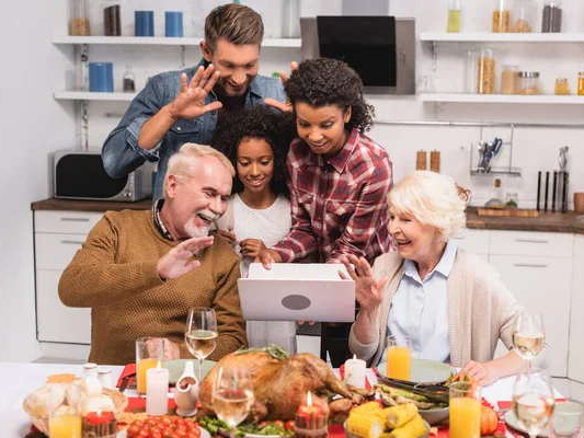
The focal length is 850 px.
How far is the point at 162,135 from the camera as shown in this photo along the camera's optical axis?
109 inches

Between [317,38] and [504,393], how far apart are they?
297 centimetres

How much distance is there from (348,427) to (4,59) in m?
3.32

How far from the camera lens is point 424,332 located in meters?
2.48

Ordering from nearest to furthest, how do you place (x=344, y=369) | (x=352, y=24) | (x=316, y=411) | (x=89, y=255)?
1. (x=316, y=411)
2. (x=344, y=369)
3. (x=89, y=255)
4. (x=352, y=24)

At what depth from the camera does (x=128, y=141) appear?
2.86m

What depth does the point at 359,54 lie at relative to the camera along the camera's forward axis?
4.58m

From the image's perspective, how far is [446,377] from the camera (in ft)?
6.83

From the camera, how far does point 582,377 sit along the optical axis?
423cm

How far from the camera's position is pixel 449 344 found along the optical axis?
2461 mm

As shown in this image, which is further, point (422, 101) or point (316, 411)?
point (422, 101)

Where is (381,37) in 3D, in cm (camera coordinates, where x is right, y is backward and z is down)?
(48, -451, -97)

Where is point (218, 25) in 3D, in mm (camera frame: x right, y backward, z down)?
(-231, -2667, -609)

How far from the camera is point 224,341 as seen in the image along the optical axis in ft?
8.28

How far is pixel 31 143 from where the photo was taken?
467cm

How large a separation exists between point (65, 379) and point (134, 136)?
42.4 inches

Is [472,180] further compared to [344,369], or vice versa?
[472,180]

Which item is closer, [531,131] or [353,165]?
[353,165]

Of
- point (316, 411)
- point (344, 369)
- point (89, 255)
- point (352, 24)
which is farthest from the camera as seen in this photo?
point (352, 24)

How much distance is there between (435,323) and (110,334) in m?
0.98

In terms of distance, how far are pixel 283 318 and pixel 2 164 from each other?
2558 mm

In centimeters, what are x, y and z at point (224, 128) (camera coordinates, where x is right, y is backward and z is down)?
(-23, -285, -30)

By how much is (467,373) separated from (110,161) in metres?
1.52
